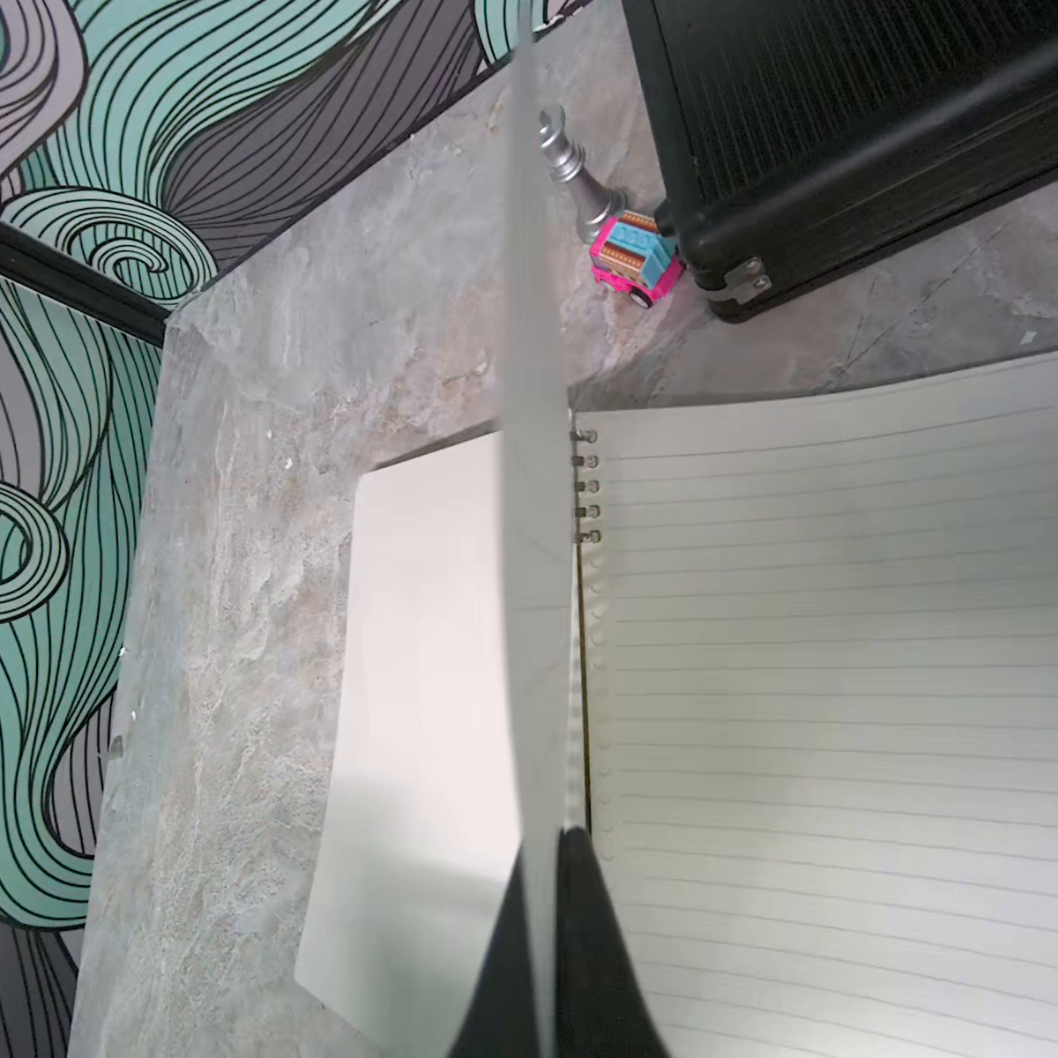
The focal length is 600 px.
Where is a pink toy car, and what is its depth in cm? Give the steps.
Location: (634, 262)
Edge pixels: (598, 235), (676, 279)
Size in pixels = sqrt((676 - 598)**2 + (279 - 235)**2) = 90 px
Physical size ~ 4.3 cm
Depth = focal length * physical size / size in pixels = 600 * 4.3 / 90 = 28.7 cm
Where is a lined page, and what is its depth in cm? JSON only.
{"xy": [893, 821], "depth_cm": 20.4}
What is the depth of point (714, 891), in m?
0.225
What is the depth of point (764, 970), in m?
0.211
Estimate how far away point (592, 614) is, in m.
0.277
